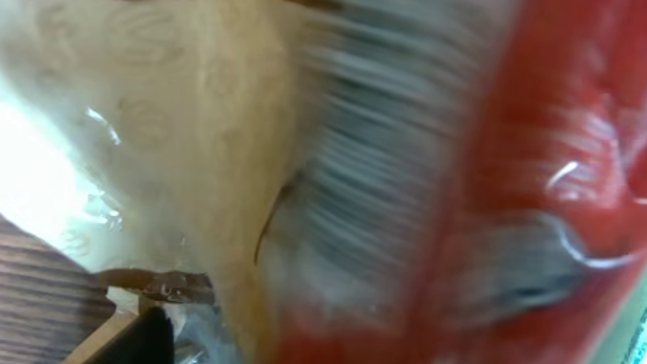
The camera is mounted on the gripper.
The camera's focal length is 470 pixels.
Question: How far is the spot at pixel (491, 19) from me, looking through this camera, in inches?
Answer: about 4.3 in

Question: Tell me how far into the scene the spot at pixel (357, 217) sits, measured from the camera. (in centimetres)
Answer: about 11.3 cm

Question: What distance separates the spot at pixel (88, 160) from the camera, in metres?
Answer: about 0.108 m

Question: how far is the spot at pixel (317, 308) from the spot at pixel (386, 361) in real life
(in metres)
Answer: about 0.021 m

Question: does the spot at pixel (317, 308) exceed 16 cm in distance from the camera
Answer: no

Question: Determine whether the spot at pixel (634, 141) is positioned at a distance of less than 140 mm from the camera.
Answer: yes

